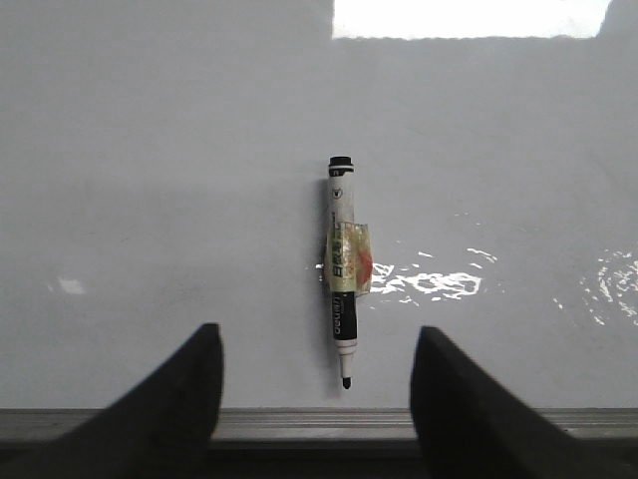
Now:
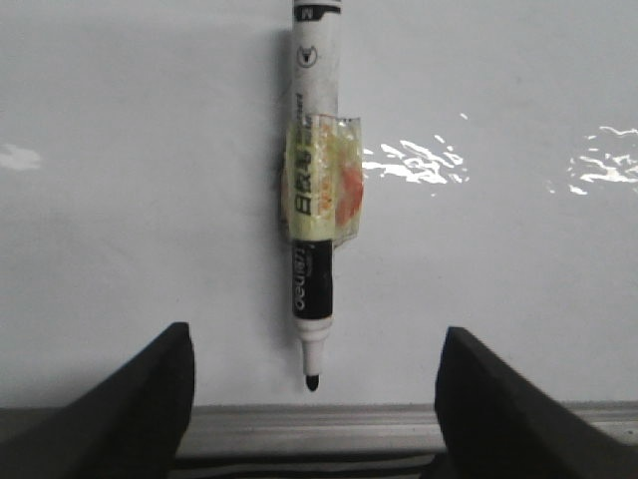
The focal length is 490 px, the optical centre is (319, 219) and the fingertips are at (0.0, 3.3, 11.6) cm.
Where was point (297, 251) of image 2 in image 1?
[335, 299]
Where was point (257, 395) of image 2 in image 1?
[311, 401]
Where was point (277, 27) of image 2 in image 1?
[320, 178]
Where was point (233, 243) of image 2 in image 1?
[296, 301]
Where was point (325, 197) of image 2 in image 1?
[349, 266]
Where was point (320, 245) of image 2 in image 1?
[348, 294]
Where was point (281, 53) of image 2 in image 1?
[323, 191]
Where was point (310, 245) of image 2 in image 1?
[343, 294]
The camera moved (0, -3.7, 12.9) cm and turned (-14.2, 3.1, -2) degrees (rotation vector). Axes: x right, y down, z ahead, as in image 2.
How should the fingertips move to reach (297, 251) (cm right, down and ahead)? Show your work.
Match in image 1: (335, 299)
Lens distortion: small
With the camera's turn undone = (335, 299) rotated by (14.2, -3.1, 2) degrees = (308, 177)
Disparity in y = 177 - 251 = -74 px
Pixels from centre = 177 - 219 = -42 px
Depth = (focal length · move down - pixels from centre · move ahead) / disparity = (490 · (-3.7) - (-42) · 12.9) / (-74) = (-1813 - (-541.8)) / (-74) = -1271.2 / (-74) = 17.2 cm
Right of the camera = (x - centre x) · depth / focal length = (297 - 319) · 17.2 / 490 = -0.8 cm
Down from the camera = (y - centre y) · depth / focal length = (251 - 219) · 17.2 / 490 = 1.1 cm
Offset = (right, down, depth) - fingertips = (-0.8, 1.1, 17.2) - (0.0, 3.3, 11.6) = (-0.8, -2.2, 5.6) cm
Between the fingers? no
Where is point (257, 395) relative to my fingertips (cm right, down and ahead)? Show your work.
Match in image 1: (311, 401)
Lens distortion: small
With the camera's turn undone = (311, 401) rotated by (14.2, -3.1, 2) degrees = (282, 271)
Disparity in y = 271 - 395 = -124 px
Pixels from centre = 271 - 219 = 52 px
Depth = (focal length · move down - pixels from centre · move ahead) / disparity = (490 · (-3.7) - 52 · 12.9) / (-124) = (-1813 - 670.8) / (-124) = -2483.8 / (-124) = 20.0 cm
Right of the camera = (x - centre x) · depth / focal length = (257 - 319) · 20.0 / 490 = -2.5 cm
Down from the camera = (y - centre y) · depth / focal length = (395 - 219) · 20.0 / 490 = 7.2 cm
Offset = (right, down, depth) - fingertips = (-2.5, 7.2, 20.0) - (0.0, 3.3, 11.6) = (-2.5, 3.9, 8.4) cm
Between the fingers? no
